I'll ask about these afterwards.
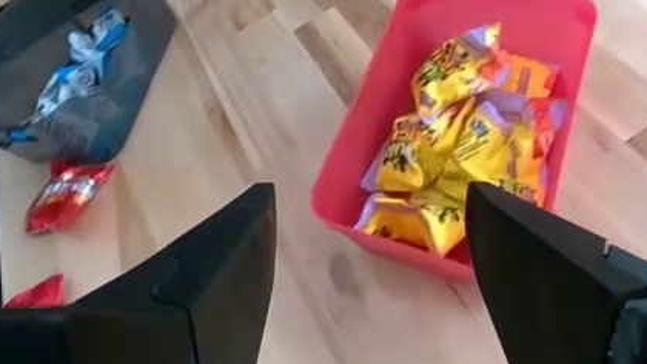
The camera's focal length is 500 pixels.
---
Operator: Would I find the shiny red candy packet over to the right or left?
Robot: left
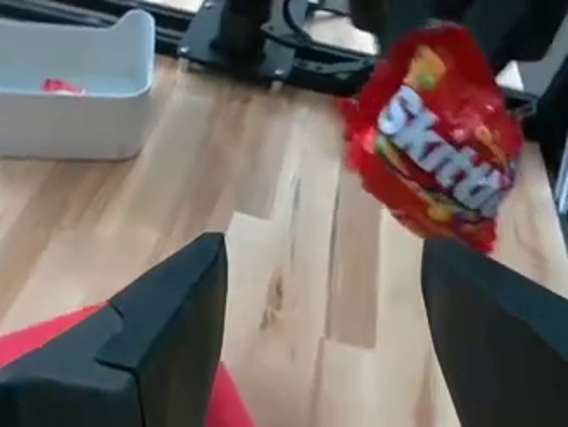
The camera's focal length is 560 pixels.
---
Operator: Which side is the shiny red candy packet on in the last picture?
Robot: right
